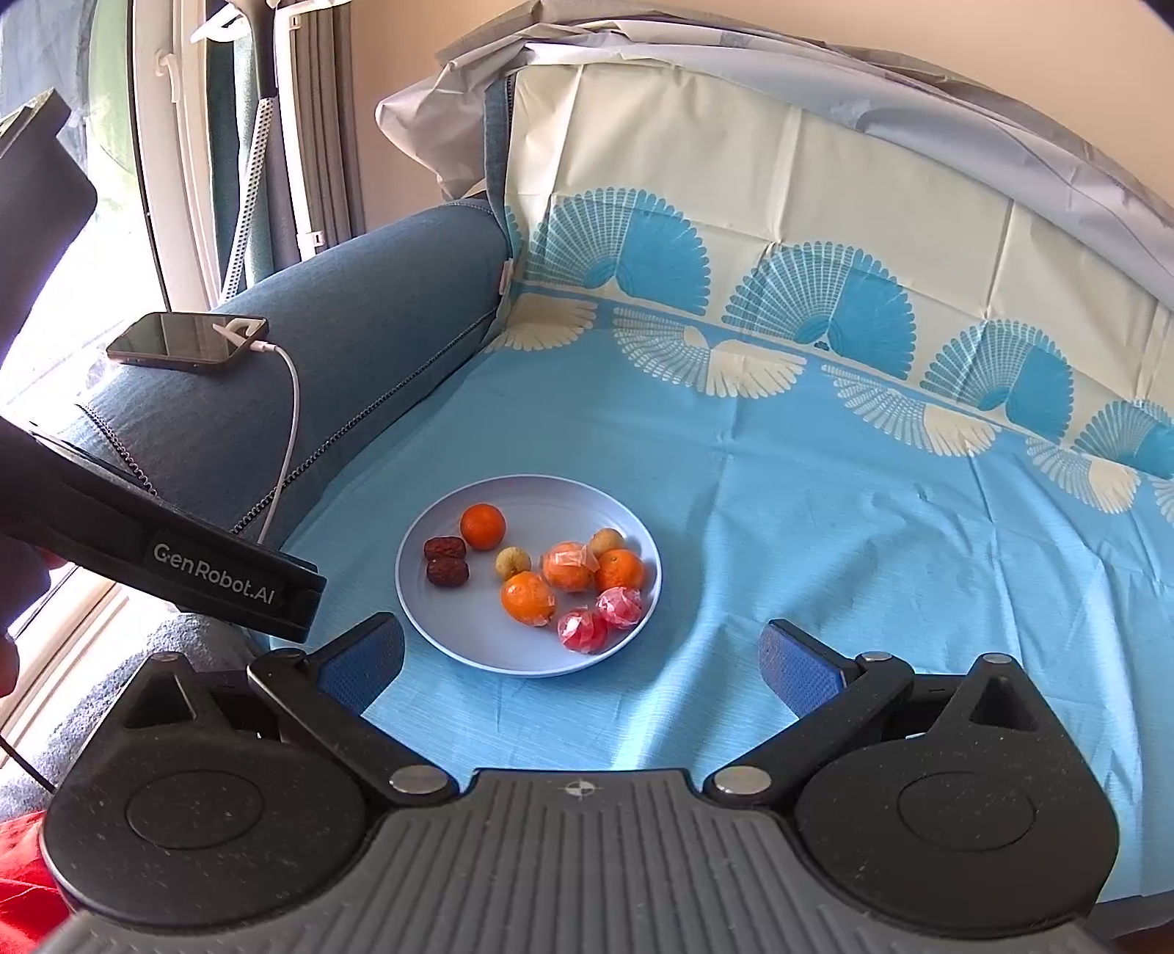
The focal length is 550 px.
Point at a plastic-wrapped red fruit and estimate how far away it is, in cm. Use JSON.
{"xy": [621, 607], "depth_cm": 36.4}
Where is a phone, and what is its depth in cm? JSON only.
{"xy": [165, 339], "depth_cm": 36.0}
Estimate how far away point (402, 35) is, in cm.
73.9
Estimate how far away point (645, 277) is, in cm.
70.6
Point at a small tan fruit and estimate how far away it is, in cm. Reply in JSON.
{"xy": [511, 561], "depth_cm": 39.8}
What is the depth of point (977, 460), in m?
0.55
